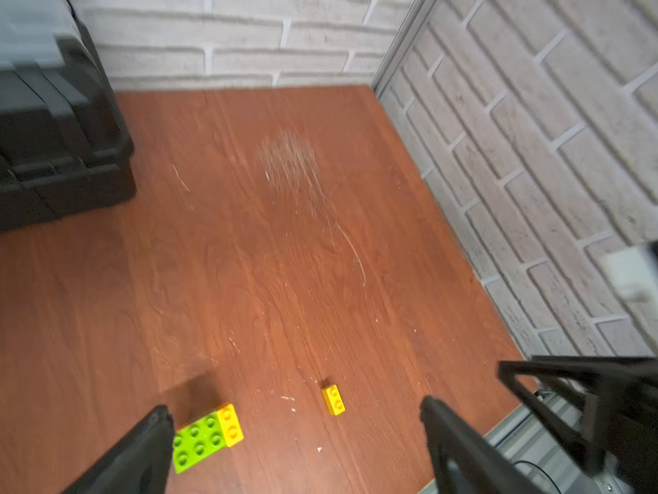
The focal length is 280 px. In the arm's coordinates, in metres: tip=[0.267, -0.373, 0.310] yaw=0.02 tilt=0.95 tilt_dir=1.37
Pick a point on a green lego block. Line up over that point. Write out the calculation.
Green lego block: at (198, 439)
Spot straight below the gripper: (231, 400)
Error right in the image ≈ -0.034 m
Error up in the image ≈ -0.034 m
Image right, in the arm's axes = (cos(yaw), sin(yaw)) = (cos(0.02), sin(0.02)) = (1.000, 0.020)
Image up, in the arm's axes = (-sin(yaw), cos(yaw)) = (-0.020, 1.000)
Move = error right * image right + error up * image up = -0.034 * (1.000, 0.020) + (-0.034) * (-0.020, 1.000) = (-0.033, -0.035) m
New position = tip + move = (0.267, -0.373) + (-0.033, -0.035) = (0.234, -0.408) m
Distance to move = sqrt((-0.033)^2 + (-0.035)^2) = 0.048 m
Lined up before the move (within 0.02 m)? 0.048 >= 0.02, so no
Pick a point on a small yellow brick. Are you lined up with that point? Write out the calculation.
Small yellow brick: at (330, 392)
Spot straight below the gripper: (231, 400)
Error right in the image ≈ 0.131 m
Error up in the image ≈ 0.009 m
Image right, in the arm's axes = (cos(yaw), sin(yaw)) = (cos(0.02), sin(0.02)) = (1.000, 0.020)
Image up, in the arm's axes = (-sin(yaw), cos(yaw)) = (-0.020, 1.000)
Move = error right * image right + error up * image up = 0.131 * (1.000, 0.020) + 0.009 * (-0.020, 1.000) = (0.131, 0.012) m
New position = tip + move = (0.267, -0.373) + (0.131, 0.012) = (0.398, -0.361) m
Distance to move = sqrt(0.131^2 + 0.012^2) = 0.132 m
Lined up (within 0.02 m)? 0.132 >= 0.02, so no
